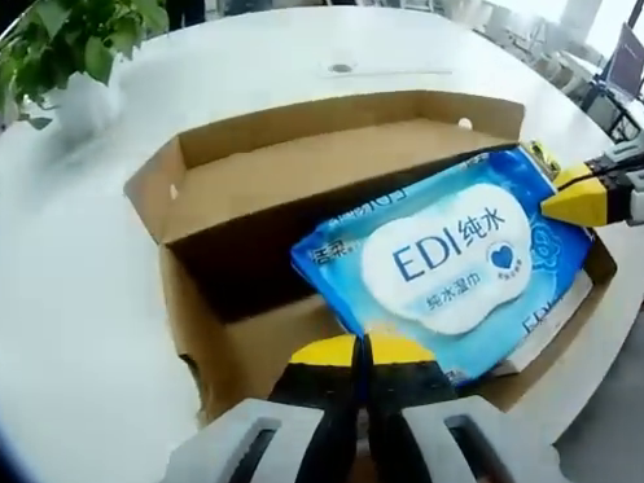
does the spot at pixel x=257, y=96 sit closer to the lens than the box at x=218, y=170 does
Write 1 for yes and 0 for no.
0
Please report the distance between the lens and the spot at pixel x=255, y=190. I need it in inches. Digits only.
6.8
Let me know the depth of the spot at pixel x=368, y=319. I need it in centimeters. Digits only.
12.5
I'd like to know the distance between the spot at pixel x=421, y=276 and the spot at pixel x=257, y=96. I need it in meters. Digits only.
0.360
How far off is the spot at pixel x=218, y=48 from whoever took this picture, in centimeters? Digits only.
48.6
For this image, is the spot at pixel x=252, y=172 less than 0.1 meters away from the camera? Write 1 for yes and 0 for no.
0
